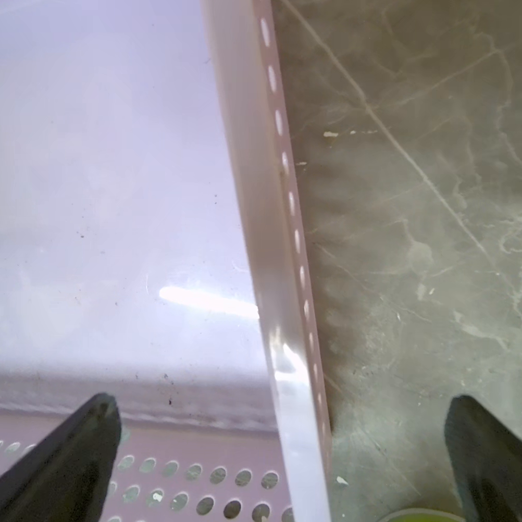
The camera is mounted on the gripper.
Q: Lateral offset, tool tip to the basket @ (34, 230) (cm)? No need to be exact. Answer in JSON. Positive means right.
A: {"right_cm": -14}
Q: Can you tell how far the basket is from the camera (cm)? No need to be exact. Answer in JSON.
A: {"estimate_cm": 21}
